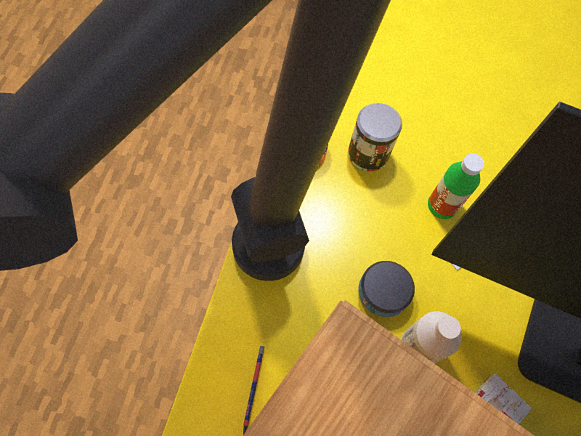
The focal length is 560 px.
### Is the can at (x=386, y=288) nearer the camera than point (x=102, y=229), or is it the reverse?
can at (x=386, y=288)

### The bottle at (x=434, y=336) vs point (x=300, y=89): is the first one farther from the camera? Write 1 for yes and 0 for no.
1

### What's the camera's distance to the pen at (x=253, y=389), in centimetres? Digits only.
83.0

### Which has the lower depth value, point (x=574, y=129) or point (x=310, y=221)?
point (x=574, y=129)

